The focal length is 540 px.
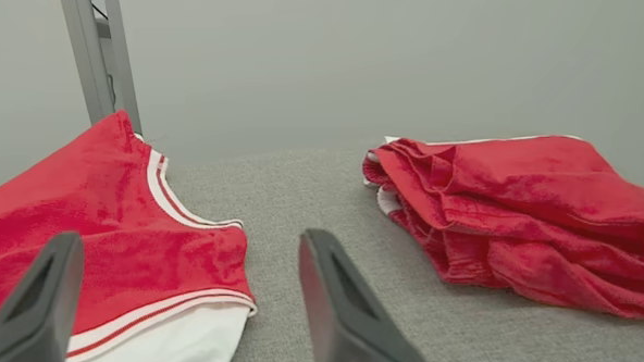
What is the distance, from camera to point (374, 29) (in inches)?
28.20

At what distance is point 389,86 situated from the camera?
76.0 cm

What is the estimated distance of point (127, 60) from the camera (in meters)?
0.66

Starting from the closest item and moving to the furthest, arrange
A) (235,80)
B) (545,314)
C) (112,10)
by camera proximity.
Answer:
(545,314), (112,10), (235,80)

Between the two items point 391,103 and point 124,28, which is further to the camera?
point 391,103

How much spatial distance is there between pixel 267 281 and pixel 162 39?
463 millimetres

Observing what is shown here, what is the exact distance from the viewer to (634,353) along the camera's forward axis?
10.37 inches

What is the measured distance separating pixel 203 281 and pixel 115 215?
0.09m

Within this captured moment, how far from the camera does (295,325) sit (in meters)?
0.26

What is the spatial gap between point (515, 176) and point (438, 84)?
0.52 meters

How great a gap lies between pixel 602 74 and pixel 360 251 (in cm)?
63.8

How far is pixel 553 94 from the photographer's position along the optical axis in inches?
32.34

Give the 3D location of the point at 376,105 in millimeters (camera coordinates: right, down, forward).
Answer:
(70, -101, 769)

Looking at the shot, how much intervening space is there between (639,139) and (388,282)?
0.73 meters

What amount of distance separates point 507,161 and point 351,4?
17.98 inches

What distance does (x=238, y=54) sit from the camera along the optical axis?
2.257ft

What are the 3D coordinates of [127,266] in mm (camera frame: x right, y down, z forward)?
(-102, 47, 276)

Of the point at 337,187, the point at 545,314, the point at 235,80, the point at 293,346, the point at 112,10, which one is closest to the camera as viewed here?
the point at 293,346

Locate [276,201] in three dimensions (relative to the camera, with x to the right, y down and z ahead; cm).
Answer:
(-3.1, 1.5, 37.6)

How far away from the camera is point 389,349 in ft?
0.27

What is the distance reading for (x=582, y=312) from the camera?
0.939 ft

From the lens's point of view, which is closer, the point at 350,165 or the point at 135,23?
the point at 350,165

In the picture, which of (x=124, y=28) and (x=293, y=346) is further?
(x=124, y=28)
